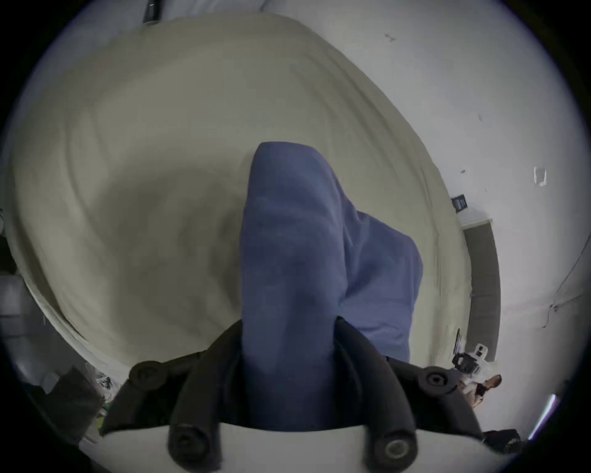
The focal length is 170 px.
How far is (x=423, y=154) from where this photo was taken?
63.2cm

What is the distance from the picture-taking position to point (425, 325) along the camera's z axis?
292 millimetres

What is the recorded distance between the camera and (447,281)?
16.44 inches

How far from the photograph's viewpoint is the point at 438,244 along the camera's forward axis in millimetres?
395

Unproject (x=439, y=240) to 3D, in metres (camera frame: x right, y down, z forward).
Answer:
(0.433, 0.008, 0.412)

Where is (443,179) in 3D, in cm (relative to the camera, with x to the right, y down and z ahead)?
(106.9, -42.3, 92.7)

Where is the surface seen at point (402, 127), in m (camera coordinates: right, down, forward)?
(0.429, -0.441, 0.526)

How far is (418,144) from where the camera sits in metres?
0.63

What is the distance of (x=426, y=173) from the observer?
0.52m

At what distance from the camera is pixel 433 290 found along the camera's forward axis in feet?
1.08

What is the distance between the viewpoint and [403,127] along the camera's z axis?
0.55m

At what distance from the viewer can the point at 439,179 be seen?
0.77 meters
